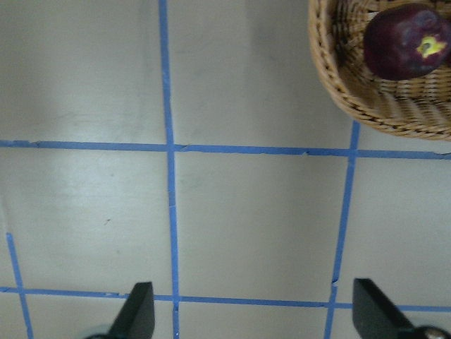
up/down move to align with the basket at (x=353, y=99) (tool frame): up 11 centimeters
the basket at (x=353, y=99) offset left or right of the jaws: right 11 centimeters
